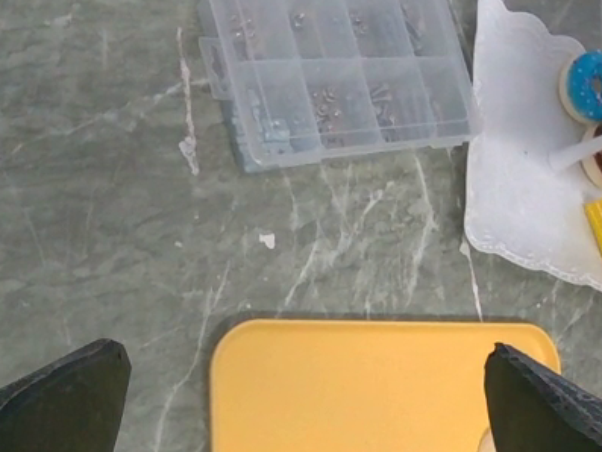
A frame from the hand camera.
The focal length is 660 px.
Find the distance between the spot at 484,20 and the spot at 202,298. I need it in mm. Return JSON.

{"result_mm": 369}

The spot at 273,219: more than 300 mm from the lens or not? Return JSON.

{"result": true}

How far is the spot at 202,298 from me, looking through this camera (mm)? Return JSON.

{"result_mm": 422}

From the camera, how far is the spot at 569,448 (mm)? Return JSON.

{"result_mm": 93}

